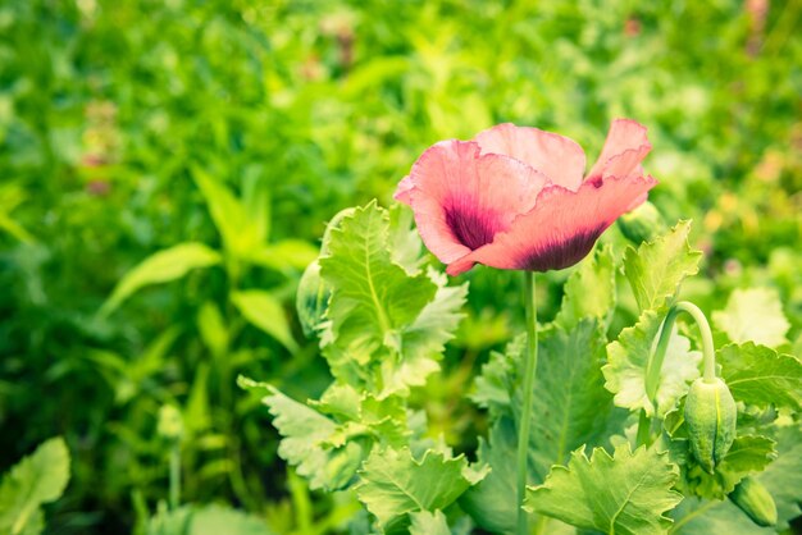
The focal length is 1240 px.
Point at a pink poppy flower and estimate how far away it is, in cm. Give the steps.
Position in the image: (523, 196)
Edges: (400, 201), (654, 178)
Size in the image = sqrt((654 - 400)^2 + (201 - 178)^2) = 255 px
Real size: about 8.6 cm
Distance from the camera = focal length * real size / size in the image = 1240 * 8.6 / 255 = 41.8 cm
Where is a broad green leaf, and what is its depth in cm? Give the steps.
Position in the image: (382, 309)
Edges: (349, 211), (408, 391)
Size in the image = sqrt((408 - 349)^2 + (391 - 211)^2) = 189 px
Real size: about 7.2 cm
Distance from the camera = focal length * real size / size in the image = 1240 * 7.2 / 189 = 47.2 cm
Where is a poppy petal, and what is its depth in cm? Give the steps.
Position in the image: (559, 227)
Edges: (449, 273), (656, 181)
Size in the image = sqrt((656 - 449)^2 + (273 - 181)^2) = 227 px
Real size: about 7.5 cm
Distance from the camera = focal length * real size / size in the image = 1240 * 7.5 / 227 = 41.0 cm
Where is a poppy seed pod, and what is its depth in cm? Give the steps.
Position in the image: (710, 421)
Edges: (710, 380), (711, 472)
Size in the image = sqrt((711 - 710)^2 + (472 - 380)^2) = 92 px
Real size: about 3.0 cm
Distance from the camera = focal length * real size / size in the image = 1240 * 3.0 / 92 = 40.4 cm
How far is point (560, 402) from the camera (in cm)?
47.8
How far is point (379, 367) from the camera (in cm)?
49.6
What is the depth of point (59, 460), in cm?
57.3
